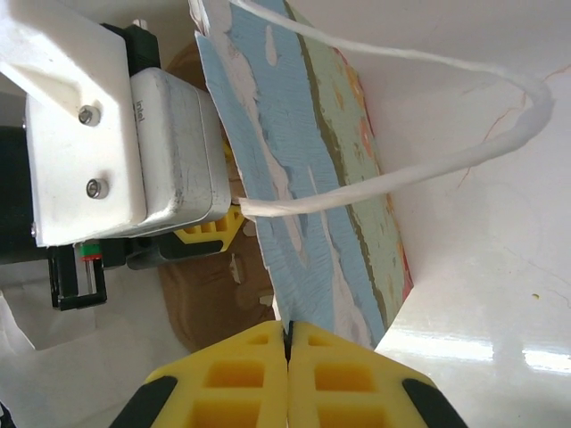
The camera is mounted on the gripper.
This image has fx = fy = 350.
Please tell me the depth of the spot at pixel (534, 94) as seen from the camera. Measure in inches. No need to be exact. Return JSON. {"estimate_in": 11}
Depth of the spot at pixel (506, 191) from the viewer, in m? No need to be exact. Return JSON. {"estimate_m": 0.28}
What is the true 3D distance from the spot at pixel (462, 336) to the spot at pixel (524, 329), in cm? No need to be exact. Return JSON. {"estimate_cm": 5}
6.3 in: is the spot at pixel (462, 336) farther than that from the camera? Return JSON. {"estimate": true}
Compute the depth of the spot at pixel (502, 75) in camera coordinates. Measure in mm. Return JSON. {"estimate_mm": 277}
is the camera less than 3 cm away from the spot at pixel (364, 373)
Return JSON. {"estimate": false}
